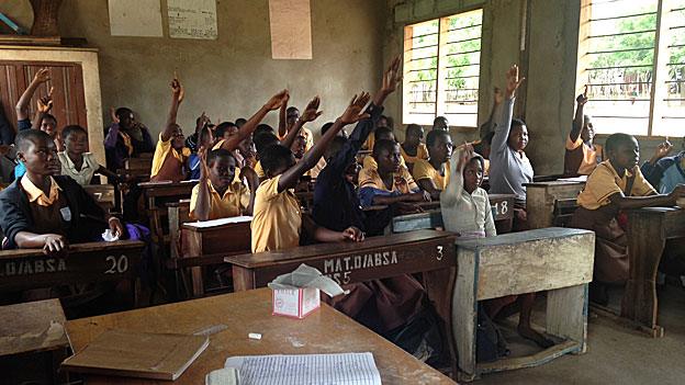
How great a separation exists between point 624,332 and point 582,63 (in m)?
4.13

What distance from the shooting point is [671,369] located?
3.25m

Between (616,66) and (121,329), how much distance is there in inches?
255

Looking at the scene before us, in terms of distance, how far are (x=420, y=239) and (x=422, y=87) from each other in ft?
23.6

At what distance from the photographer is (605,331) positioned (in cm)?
384

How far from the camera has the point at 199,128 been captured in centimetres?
758

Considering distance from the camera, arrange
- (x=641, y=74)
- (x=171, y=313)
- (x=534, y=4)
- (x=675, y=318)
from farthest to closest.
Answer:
(x=534, y=4) > (x=641, y=74) > (x=675, y=318) > (x=171, y=313)

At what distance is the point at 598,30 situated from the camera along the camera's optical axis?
265 inches

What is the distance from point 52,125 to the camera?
5398 millimetres

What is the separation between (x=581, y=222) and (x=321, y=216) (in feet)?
7.25

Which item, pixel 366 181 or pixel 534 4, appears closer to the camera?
pixel 366 181

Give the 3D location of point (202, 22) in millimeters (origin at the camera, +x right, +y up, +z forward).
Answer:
(-2252, 2738, 9102)

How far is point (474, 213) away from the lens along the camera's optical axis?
11.7ft

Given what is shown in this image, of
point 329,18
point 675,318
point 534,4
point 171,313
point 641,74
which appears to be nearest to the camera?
point 171,313

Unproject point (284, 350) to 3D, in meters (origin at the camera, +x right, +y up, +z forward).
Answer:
(-0.15, -0.41, 1.48)

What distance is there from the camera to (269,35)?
31.8 ft

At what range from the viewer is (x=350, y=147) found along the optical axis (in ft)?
9.84

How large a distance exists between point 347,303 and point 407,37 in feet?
25.4

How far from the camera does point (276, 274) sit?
2467 mm

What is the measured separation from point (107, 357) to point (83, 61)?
7.60 meters

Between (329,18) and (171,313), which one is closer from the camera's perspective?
(171,313)

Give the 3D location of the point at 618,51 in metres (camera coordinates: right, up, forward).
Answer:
(3.16, 1.62, 6.47)

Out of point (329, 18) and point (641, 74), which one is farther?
point (329, 18)
